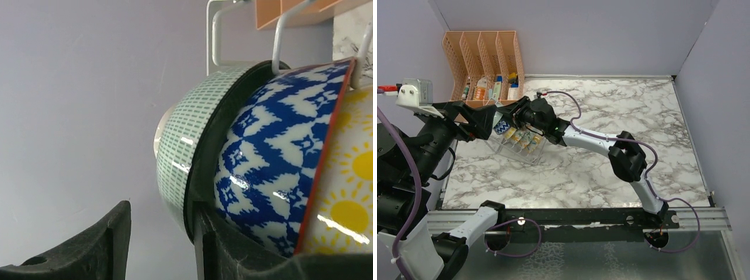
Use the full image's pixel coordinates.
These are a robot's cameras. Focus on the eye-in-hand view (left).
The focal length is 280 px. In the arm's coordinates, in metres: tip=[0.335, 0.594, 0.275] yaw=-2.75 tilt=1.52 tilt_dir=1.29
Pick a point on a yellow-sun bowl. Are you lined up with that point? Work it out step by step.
Yellow-sun bowl: pixel (365, 171)
Going straight down, the gripper lands at: (169, 205)
Offset right in the image ≈ -0.028 m, ignoring height (the point only appears right of the landing spot because of the viewpoint)
Offset up in the image ≈ 0.067 m
Image right, in the arm's axes = (cos(yaw), sin(yaw)) = (cos(-2.75), sin(-2.75)) = (-0.924, -0.382)
Image up, in the arm's axes = (-sin(yaw), cos(yaw)) = (0.382, -0.924)
Move = offset right × image right + offset up × image up = -0.028 × (-0.924, -0.382) + 0.067 × (0.382, -0.924) = (0.051, -0.051) m
Target = tip + move = (0.335, 0.594) + (0.051, -0.051) = (0.386, 0.543) m
Length of the move = √(0.051² + (-0.051)²) = 0.072 m
Lined up (within 0.02 m)? 0.072 ≥ 0.02, so no
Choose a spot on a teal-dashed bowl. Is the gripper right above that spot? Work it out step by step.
Teal-dashed bowl: pixel (180, 149)
Going straight down, the gripper lands at: (169, 205)
Offset right in the image ≈ -0.031 m, ignoring height (the point only appears right of the landing spot because of the viewpoint)
Offset up in the image ≈ 0.013 m
Image right, in the arm's axes = (cos(yaw), sin(yaw)) = (cos(-2.75), sin(-2.75)) = (-0.924, -0.382)
Image up, in the arm's axes = (-sin(yaw), cos(yaw)) = (0.382, -0.924)
Move = offset right × image right + offset up × image up = -0.031 × (-0.924, -0.382) + 0.013 × (0.382, -0.924) = (0.034, 0.000) m
Target = tip + move = (0.335, 0.594) + (0.034, 0.000) = (0.369, 0.594) m
Length of the move = √(0.034² + 0.000²) = 0.034 m
Lined up (within 0.02 m)? 0.034 ≥ 0.02, so no
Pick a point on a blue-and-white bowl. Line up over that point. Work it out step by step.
Blue-and-white bowl: pixel (273, 149)
Going straight down, the gripper lands at: (169, 205)
Offset right in the image ≈ -0.032 m, ignoring height (the point only appears right of the landing spot because of the viewpoint)
Offset up in the image ≈ 0.043 m
Image right, in the arm's axes = (cos(yaw), sin(yaw)) = (cos(-2.75), sin(-2.75)) = (-0.924, -0.382)
Image up, in the arm's axes = (-sin(yaw), cos(yaw)) = (0.382, -0.924)
Move = offset right × image right + offset up × image up = -0.032 × (-0.924, -0.382) + 0.043 × (0.382, -0.924) = (0.046, -0.028) m
Target = tip + move = (0.335, 0.594) + (0.046, -0.028) = (0.381, 0.566) m
Length of the move = √(0.046² + (-0.028)²) = 0.054 m
Lined up before the move (within 0.02 m)? 0.054 ≥ 0.02, so no
